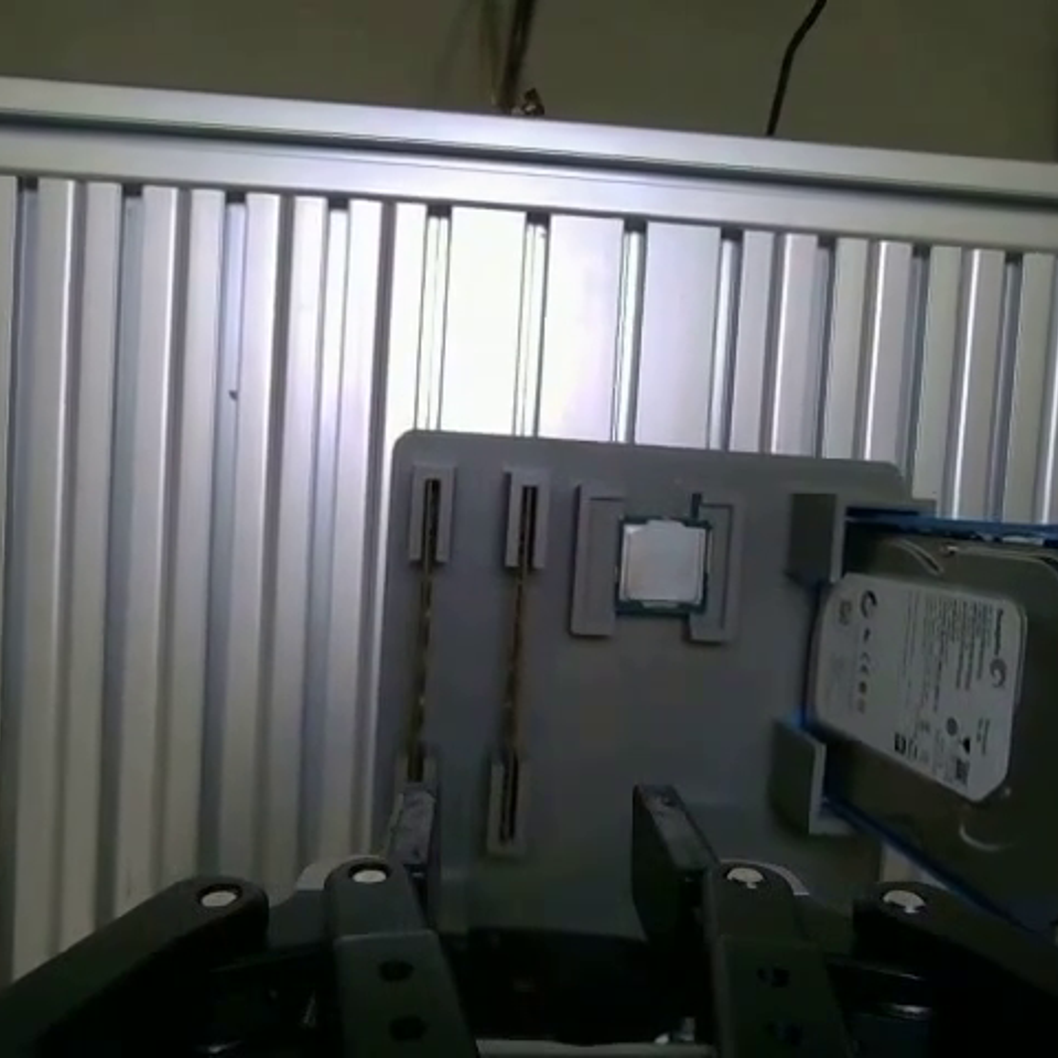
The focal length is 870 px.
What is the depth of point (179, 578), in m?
0.34
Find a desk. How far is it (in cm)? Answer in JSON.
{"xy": [98, 552], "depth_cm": 34.2}
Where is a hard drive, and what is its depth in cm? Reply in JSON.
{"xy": [924, 684], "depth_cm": 27.0}
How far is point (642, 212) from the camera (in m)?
0.34
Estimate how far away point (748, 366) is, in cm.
35.1
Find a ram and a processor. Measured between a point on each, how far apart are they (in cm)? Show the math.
Ram: pixel (516, 664), depth ≈ 34.0 cm
Processor: pixel (666, 565), depth ≈ 33.4 cm
Difference in the image plane ≈ 6.9 cm
Depth difference = 34.0 − 33.4 = 0.6 cm
Straight-line distance = √(difference in the image plane² + depth difference²) = √(6.9² + 0.6²) = 6.9 cm
